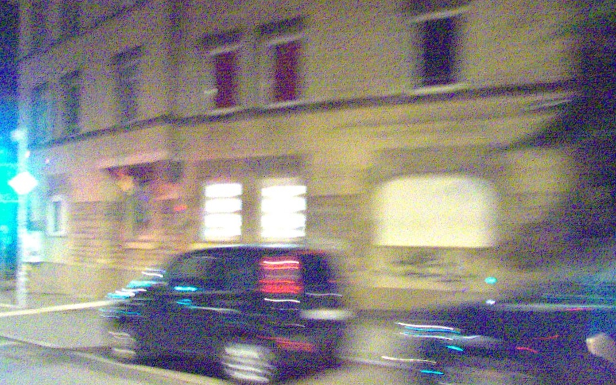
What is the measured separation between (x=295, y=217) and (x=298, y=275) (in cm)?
728

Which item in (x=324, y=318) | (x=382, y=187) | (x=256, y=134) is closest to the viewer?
(x=324, y=318)

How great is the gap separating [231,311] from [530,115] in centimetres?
748

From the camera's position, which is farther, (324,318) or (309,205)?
(309,205)

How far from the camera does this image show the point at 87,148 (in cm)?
1706

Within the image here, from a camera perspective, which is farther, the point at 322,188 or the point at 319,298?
the point at 322,188

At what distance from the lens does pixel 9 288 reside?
23393mm

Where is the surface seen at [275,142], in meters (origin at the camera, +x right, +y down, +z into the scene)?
(-0.74, -1.10, 13.26)

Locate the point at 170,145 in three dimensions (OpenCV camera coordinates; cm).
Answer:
(-343, -113, 1438)

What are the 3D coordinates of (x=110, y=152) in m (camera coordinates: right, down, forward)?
(-5.51, -1.07, 16.06)

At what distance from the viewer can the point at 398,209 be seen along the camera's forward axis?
39.7ft

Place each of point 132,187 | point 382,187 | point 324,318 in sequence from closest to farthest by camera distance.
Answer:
point 324,318 < point 382,187 < point 132,187

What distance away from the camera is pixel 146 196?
1603 cm

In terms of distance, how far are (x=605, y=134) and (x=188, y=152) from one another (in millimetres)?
9760

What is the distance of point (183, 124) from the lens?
1459 centimetres

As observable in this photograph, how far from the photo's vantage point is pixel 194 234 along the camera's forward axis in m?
14.3

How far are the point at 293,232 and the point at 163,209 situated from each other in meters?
3.90

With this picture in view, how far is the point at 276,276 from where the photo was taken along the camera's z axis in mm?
6060

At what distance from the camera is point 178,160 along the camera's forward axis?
14568mm

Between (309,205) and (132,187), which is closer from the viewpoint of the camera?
(309,205)

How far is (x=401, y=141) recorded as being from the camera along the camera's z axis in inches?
471

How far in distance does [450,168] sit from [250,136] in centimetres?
476

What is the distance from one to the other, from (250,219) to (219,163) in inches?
63.8
